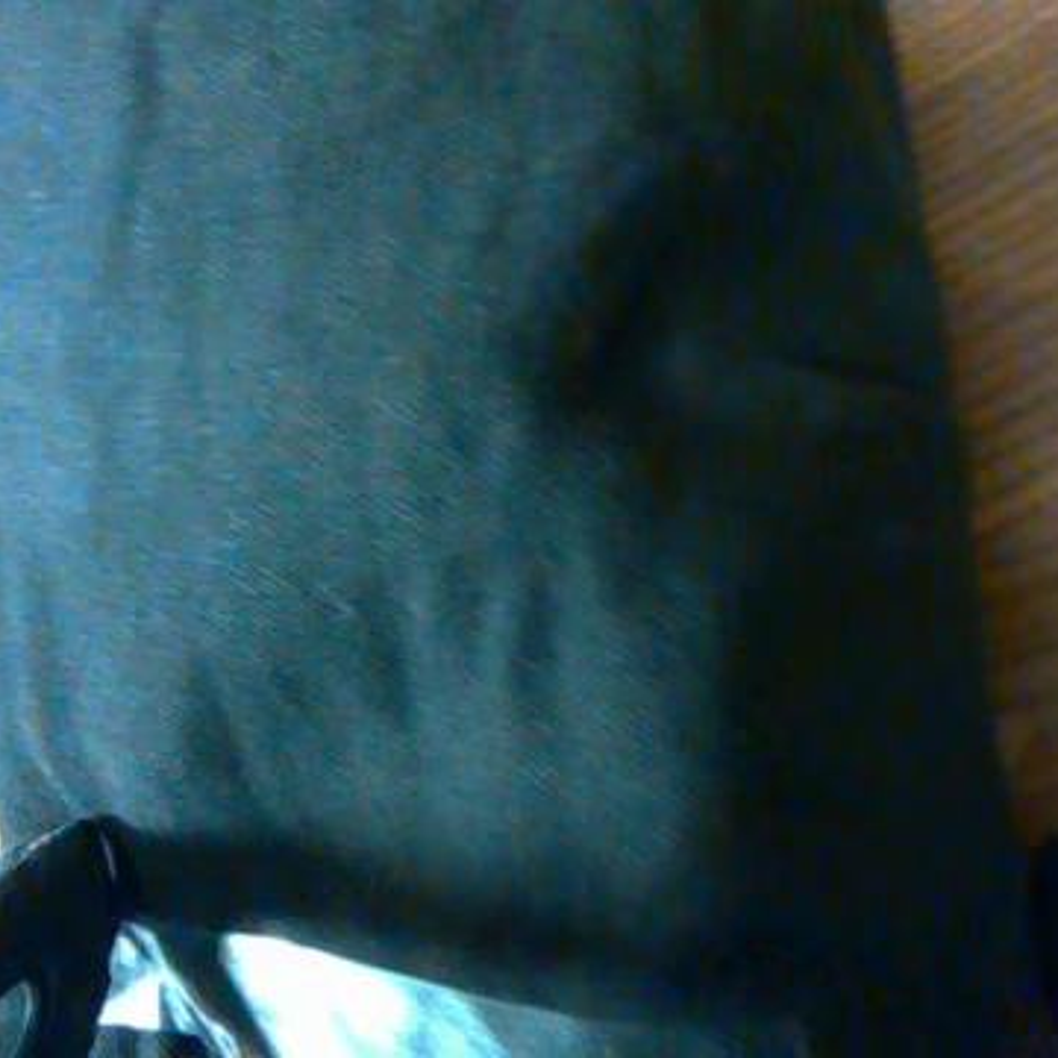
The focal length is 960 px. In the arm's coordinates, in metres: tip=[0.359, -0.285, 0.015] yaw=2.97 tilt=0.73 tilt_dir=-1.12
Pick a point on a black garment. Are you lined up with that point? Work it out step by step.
Black garment: pixel (642, 412)
Going straight down, the gripper lands at: (594, 875)
Offset right in the image ≈ 0.006 m
Offset up in the image ≈ 0.046 m
Image right, in the arm's axes = (cos(yaw), sin(yaw)) = (cos(2.97), sin(2.97)) = (-0.985, 0.171)
Image up, in the arm's axes = (-sin(yaw), cos(yaw)) = (-0.171, -0.985)
Move = offset right × image right + offset up × image up = 0.006 × (-0.985, 0.171) + 0.046 × (-0.171, -0.985) = (-0.014, -0.044) m
Goal = tip + move = (0.359, -0.285) + (-0.014, -0.044) = (0.345, -0.329) m
Length of the move = √((-0.014)² + (-0.044)²) = 0.046 m
Lined up (within 0.02 m)? 0.046 ≥ 0.02, so no
